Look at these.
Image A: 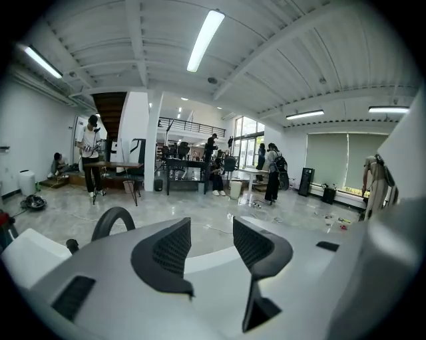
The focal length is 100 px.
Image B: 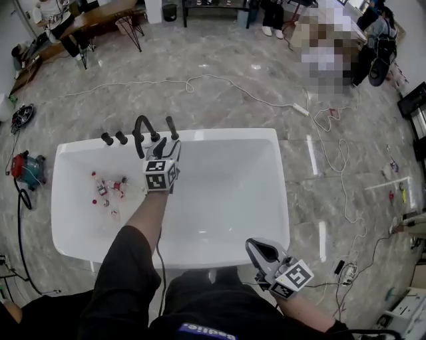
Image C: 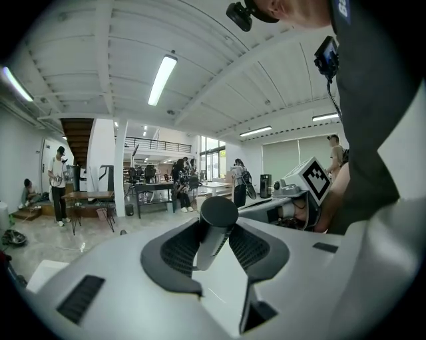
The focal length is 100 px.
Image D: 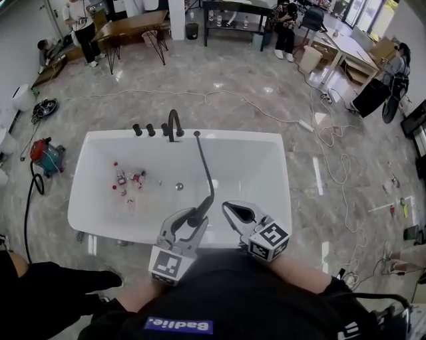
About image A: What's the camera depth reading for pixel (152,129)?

2.21 m, roughly.

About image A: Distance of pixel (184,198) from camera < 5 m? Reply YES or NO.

YES

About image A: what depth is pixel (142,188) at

Depth: 2.36 m.

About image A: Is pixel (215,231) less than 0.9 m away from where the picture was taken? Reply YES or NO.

NO

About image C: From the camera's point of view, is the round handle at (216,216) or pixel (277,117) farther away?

Looks like pixel (277,117).

